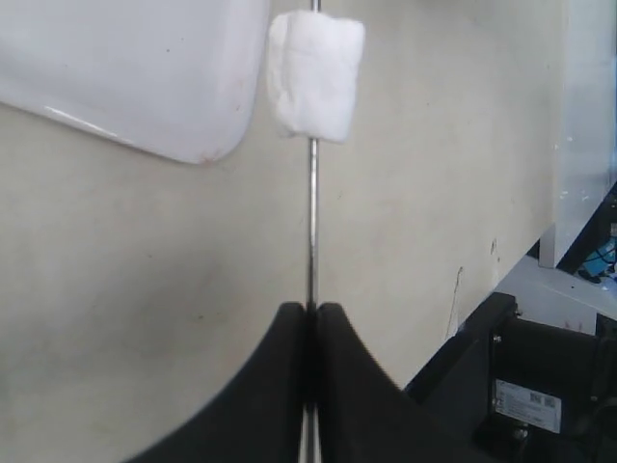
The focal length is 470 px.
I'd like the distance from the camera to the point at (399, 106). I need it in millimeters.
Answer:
342 mm
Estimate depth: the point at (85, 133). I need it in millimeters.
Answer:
162 mm
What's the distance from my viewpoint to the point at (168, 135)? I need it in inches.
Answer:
7.1 in
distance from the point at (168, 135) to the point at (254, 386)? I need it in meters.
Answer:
0.125 m
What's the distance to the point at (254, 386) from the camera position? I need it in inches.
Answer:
3.1 in
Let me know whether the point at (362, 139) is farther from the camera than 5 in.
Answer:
yes
